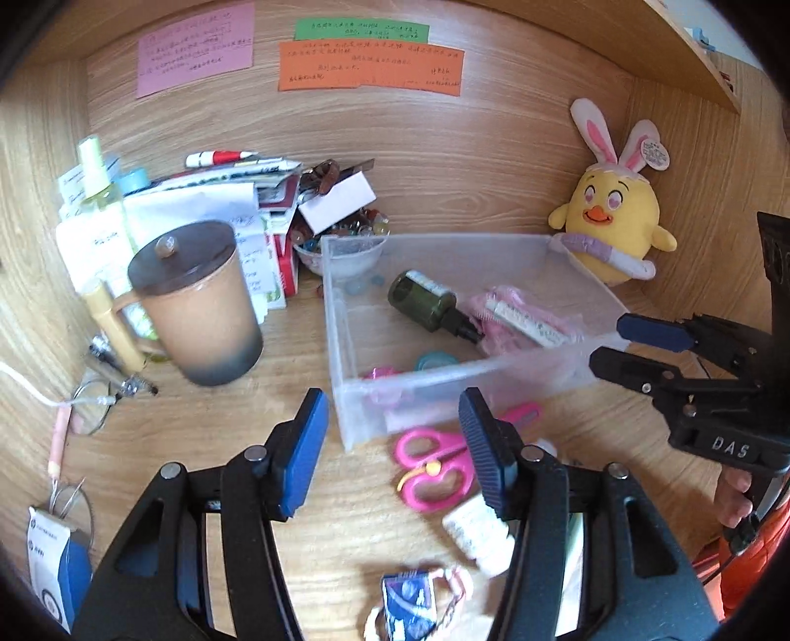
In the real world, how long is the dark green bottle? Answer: approximately 9.5 centimetres
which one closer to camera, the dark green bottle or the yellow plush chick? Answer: the dark green bottle
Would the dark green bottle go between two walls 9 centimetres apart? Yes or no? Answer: yes
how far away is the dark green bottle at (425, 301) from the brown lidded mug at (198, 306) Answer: approximately 18.1 centimetres
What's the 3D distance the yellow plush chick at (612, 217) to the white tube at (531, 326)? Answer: approximately 24.5 centimetres
